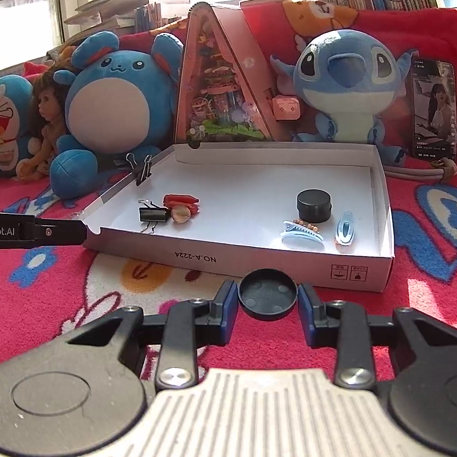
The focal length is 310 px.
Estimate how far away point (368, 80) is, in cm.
34.6
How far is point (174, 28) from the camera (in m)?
0.46
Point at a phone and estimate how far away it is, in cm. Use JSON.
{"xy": [433, 77], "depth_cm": 39.6}
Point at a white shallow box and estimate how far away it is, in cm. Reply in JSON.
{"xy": [246, 186], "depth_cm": 37.9}
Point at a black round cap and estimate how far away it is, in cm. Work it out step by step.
Pixel: (313, 202)
Edges: (297, 208), (330, 204)
Apparent span = √((330 - 297)² + (208 - 204)²) = 33 px
Physical span ≈ 3.3 cm
Depth = focal length · physical span / apparent span = 310 · 3.3 / 33 = 31.0 cm
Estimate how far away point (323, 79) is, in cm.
36.1
